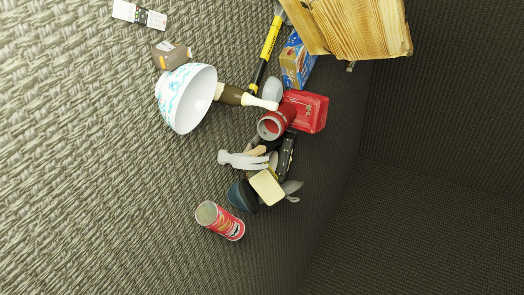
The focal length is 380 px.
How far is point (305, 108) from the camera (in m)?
1.296
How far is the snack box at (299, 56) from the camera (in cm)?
130.3
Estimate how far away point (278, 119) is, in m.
1.198
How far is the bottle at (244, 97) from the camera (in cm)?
84.4
